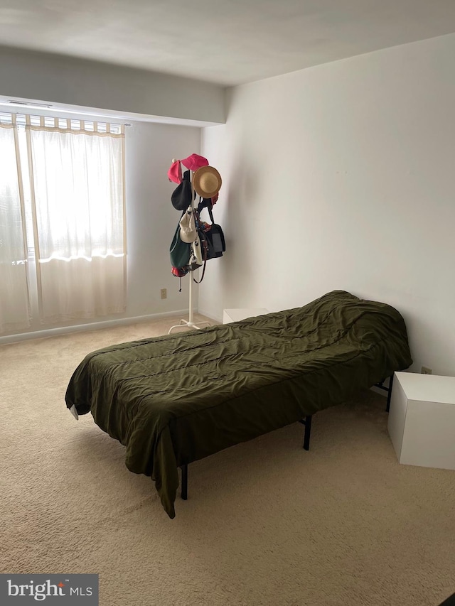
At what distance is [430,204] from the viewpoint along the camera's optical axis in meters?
3.03

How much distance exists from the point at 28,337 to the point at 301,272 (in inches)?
104

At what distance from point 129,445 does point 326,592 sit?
105cm

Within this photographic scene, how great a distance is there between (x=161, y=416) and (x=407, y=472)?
1428 millimetres

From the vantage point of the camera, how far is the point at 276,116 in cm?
406

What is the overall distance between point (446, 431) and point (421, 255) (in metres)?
1.17

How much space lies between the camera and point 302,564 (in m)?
1.92

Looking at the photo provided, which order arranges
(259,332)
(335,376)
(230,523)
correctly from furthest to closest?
(259,332) → (335,376) → (230,523)

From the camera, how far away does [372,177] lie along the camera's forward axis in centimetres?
335

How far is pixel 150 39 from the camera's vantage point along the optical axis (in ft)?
9.78

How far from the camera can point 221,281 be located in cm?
504

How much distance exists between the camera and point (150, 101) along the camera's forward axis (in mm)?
4059

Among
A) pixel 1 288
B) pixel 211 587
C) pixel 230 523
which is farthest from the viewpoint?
pixel 1 288

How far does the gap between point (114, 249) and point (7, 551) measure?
3.22 metres

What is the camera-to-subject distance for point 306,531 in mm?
2111

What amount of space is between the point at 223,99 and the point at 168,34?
1.76m

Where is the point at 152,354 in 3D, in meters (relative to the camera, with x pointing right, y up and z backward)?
(-0.46, -0.32, -2.85)

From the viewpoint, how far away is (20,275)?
4223 millimetres

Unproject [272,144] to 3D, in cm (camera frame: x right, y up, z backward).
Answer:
(40, 141, -414)

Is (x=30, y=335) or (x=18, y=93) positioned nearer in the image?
(x=18, y=93)

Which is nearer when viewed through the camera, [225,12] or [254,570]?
[254,570]

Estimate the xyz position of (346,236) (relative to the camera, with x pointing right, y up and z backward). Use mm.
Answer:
(920, 511, -3594)

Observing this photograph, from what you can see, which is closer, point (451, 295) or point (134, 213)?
point (451, 295)
